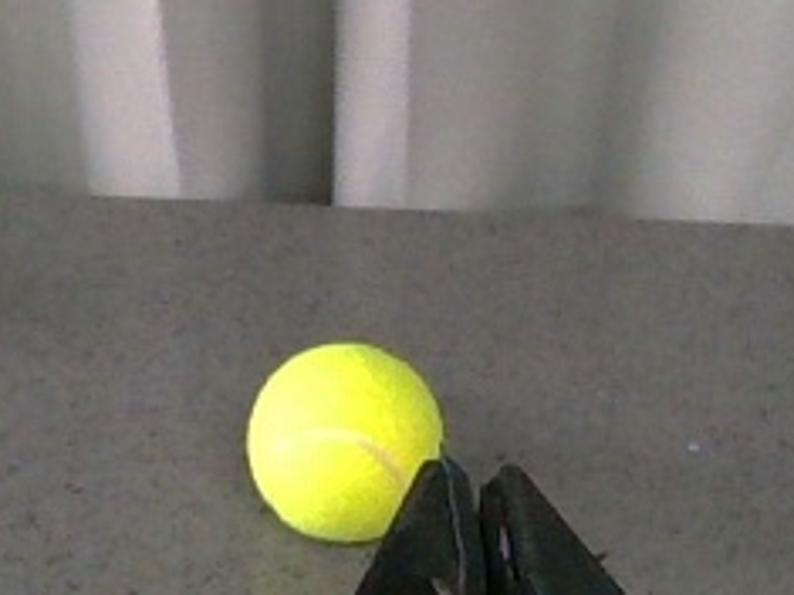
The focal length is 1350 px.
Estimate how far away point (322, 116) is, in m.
0.699
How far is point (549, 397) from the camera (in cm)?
55.3
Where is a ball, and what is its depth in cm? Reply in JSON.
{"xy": [342, 427], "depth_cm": 44.6}
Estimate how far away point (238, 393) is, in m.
0.552
